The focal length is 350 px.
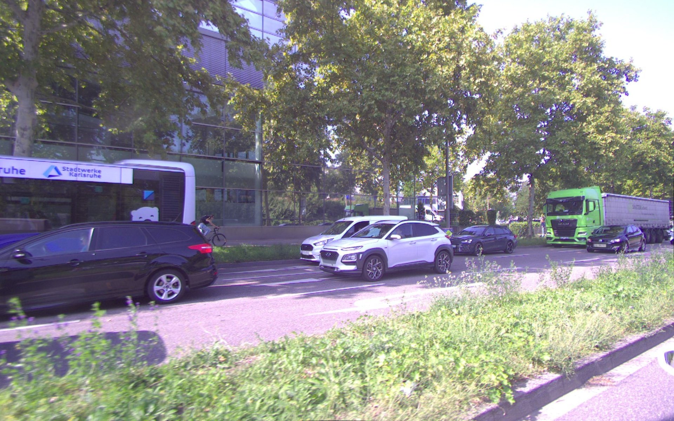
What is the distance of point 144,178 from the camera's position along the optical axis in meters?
8.55

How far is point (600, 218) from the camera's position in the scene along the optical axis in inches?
901

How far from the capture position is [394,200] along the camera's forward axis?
3859 cm

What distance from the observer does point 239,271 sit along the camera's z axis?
1037 cm

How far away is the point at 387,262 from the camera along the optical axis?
9.03m

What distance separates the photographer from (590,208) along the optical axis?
872 inches

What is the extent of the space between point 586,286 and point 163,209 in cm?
944

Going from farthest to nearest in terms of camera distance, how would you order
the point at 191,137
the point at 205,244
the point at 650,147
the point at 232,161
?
the point at 650,147 > the point at 232,161 > the point at 191,137 > the point at 205,244

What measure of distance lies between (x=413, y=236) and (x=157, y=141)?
11118 millimetres

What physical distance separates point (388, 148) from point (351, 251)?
10761 mm

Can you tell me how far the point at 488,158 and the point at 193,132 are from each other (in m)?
23.2

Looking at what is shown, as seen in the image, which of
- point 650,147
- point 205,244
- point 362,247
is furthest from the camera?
point 650,147

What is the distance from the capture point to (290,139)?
58.0 feet

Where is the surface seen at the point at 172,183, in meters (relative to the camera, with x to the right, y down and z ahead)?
(-4.35, -0.75, 9.02)

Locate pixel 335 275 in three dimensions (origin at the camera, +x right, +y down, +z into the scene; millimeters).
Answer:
(-106, 1628, 9408)

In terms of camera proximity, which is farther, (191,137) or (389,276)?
(191,137)

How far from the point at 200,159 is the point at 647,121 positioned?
130 feet

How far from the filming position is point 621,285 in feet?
20.7

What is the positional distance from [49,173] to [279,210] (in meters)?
57.4

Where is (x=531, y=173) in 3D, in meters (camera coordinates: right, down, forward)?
(14.36, -2.85, 25.87)

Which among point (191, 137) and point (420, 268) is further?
point (191, 137)

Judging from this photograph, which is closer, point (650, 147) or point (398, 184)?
point (398, 184)

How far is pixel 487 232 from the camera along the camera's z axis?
55.4ft
